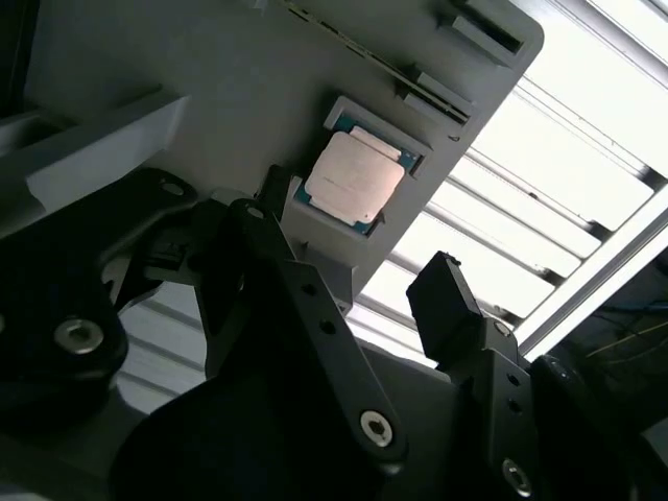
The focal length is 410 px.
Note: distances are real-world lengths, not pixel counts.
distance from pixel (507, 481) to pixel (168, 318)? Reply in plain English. My estimate is 27.0 centimeters.
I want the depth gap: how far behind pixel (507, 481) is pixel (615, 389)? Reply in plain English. Roughly 131.6 centimeters farther from the camera.
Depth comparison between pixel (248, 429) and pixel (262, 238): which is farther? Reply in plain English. Pixel (262, 238), it's more distant.
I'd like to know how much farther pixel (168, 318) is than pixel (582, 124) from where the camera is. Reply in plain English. Just about 7.1 centimeters.
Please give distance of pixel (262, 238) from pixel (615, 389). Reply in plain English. They're about 167.8 centimeters apart.
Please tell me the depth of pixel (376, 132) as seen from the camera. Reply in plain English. Around 20.9 centimeters.
